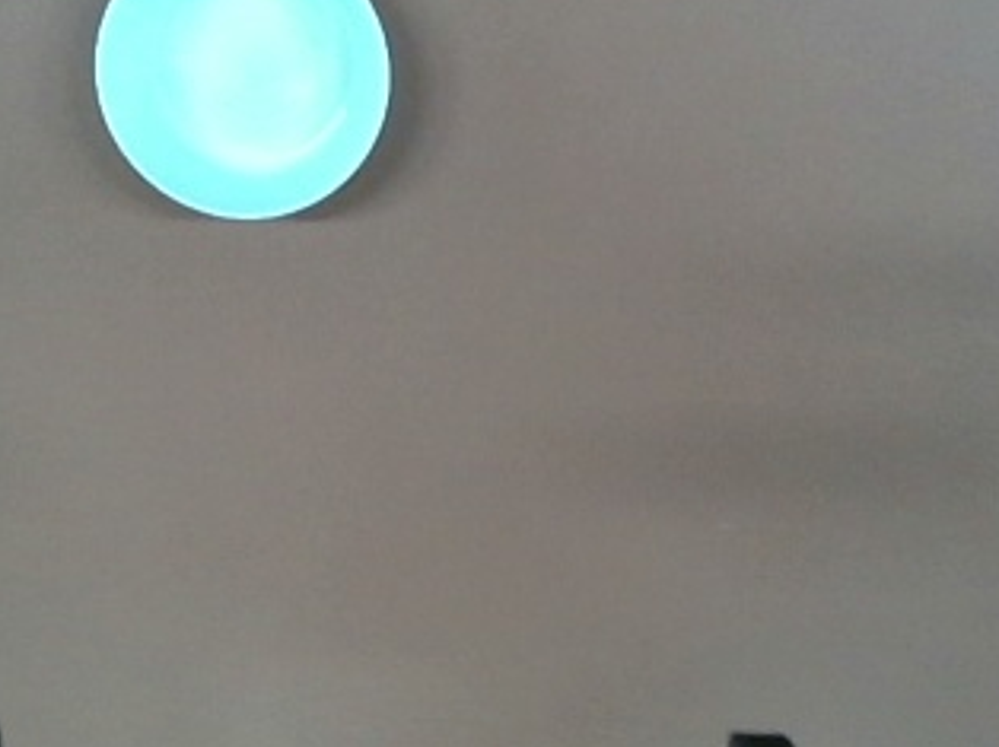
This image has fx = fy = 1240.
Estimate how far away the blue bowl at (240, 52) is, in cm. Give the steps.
Actual span ≈ 12.1 cm
Edges: (97, 71), (389, 71)
Apparent span = 389 - 97 = 292 px
Distance from the camera = focal length * actual span / apparent span = 1240 * 12.1 / 292 = 51.4 cm
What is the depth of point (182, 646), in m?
0.618
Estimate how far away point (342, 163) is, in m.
0.523
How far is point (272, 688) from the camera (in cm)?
62.6
